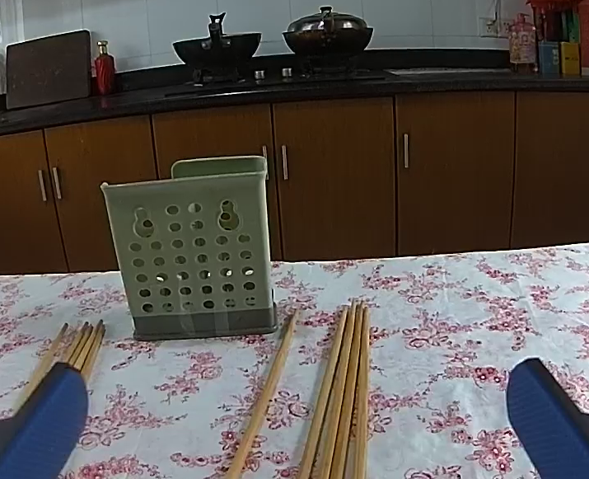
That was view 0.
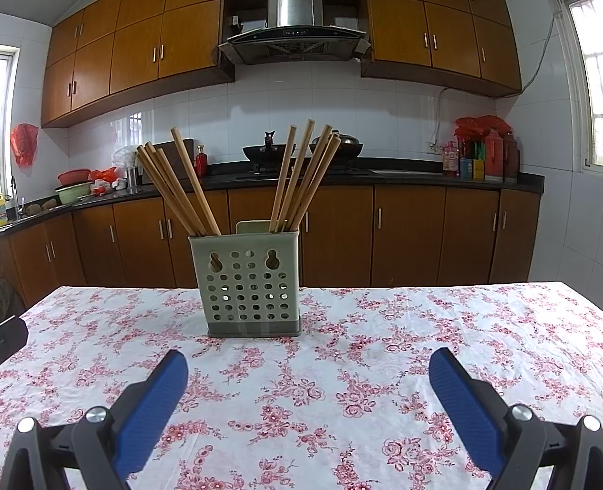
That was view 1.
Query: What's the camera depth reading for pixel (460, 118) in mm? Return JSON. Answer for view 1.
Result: {"value_mm": 1809}
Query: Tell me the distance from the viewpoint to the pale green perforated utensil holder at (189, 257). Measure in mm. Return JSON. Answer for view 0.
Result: {"value_mm": 403}
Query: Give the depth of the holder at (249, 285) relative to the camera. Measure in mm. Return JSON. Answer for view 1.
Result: {"value_mm": 350}
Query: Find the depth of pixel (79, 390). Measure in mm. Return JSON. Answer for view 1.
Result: {"value_mm": 242}
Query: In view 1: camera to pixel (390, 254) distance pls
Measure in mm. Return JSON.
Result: {"value_mm": 1545}
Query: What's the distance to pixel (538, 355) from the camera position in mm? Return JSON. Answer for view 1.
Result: {"value_mm": 275}
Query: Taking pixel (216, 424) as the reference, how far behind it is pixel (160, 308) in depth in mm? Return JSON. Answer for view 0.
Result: {"value_mm": 101}
